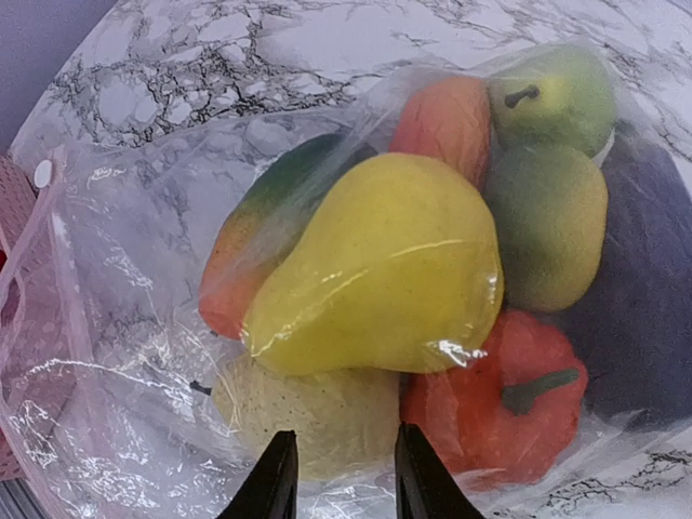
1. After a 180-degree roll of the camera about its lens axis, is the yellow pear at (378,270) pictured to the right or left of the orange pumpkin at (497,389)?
right
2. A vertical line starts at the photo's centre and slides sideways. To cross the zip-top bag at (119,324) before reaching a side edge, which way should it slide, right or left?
left
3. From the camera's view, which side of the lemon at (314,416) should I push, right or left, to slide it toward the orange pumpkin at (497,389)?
left
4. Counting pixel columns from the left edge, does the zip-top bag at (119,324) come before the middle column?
yes
